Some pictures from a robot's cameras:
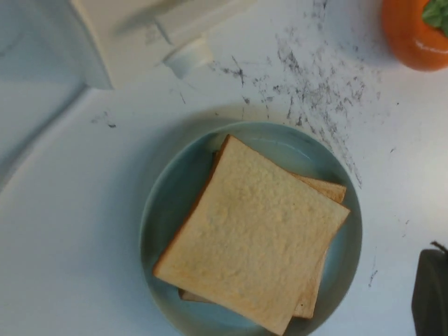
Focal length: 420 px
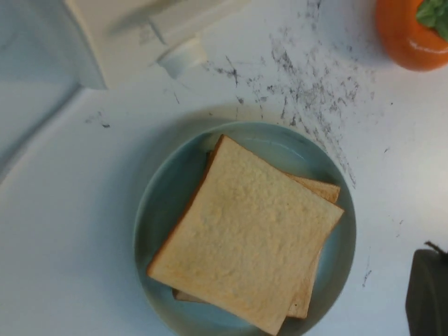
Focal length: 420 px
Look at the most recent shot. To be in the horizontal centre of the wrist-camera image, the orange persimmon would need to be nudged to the left.
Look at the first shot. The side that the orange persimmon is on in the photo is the right.
